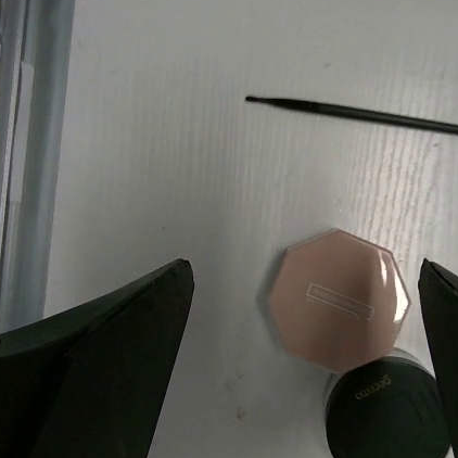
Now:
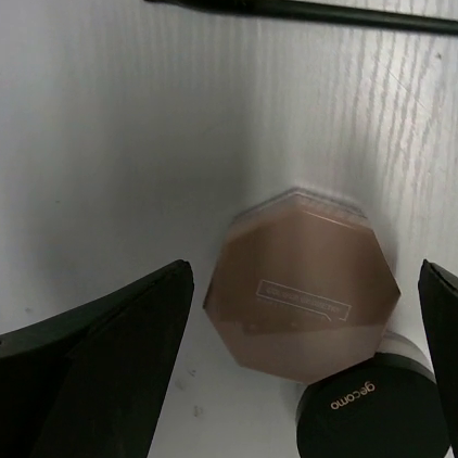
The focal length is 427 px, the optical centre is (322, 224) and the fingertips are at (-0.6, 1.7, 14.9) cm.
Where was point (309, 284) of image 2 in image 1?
[344, 288]
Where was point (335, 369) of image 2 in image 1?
[361, 361]
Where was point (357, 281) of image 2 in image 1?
[379, 289]
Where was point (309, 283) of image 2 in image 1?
[344, 288]
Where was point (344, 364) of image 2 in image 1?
[368, 357]
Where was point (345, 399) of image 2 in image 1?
[367, 391]
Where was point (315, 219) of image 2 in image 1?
[351, 241]
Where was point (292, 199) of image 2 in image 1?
[334, 233]
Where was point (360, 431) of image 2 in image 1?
[378, 421]
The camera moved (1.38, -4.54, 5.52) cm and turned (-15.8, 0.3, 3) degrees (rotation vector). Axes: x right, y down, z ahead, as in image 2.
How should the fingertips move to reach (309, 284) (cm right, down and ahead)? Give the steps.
In image 1: (344, 288)
Lens distortion: small
Without the rotation = (344, 288) rotated by (15.8, -0.3, -3) degrees = (342, 168)
Disparity in y = 168 - 284 = -116 px
Pixels from centre = 168 - 224 = -56 px
Depth = (focal length × move down - pixels from centre × move ahead) / disparity = (427 × (-4.54) - (-56) × 5.52) / (-116) = (-1938.58 - (-309.12)) / (-116) = -1629.46 / (-116) = 14.0 cm
Right of the camera = (x - centre x) × depth / focal length = (309 - 322) × 14.0 / 427 = -0.4 cm
Down from the camera = (y - centre y) × depth / focal length = (284 - 224) × 14.0 / 427 = 2.0 cm
Offset = (right, down, depth) - fingertips = (-0.4, 2.0, 14.0) - (-0.6, 1.7, 14.9) = (0.2, 0.3, -0.9) cm
If I closed now, would that point be between the fingertips? yes
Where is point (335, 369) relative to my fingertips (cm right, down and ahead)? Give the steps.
In image 1: (361, 361)
Lens distortion: small
Without the rotation = (361, 361) rotated by (15.8, -0.3, -3) degrees = (361, 237)
Disparity in y = 237 - 369 = -132 px
Pixels from centre = 237 - 224 = 13 px
Depth = (focal length × move down - pixels from centre × move ahead) / disparity = (427 × (-4.54) - 13 × 5.52) / (-132) = (-1938.58 - 71.76) / (-132) = -2010.34 / (-132) = 15.2 cm
Right of the camera = (x - centre x) × depth / focal length = (335 - 322) × 15.2 / 427 = 0.5 cm
Down from the camera = (y - centre y) × depth / focal length = (369 - 224) × 15.2 / 427 = 5.2 cm
Offset = (right, down, depth) - fingertips = (0.5, 5.2, 15.2) - (-0.6, 1.7, 14.9) = (1.1, 3.5, 0.3) cm
If I closed now, would that point be between the fingertips? no
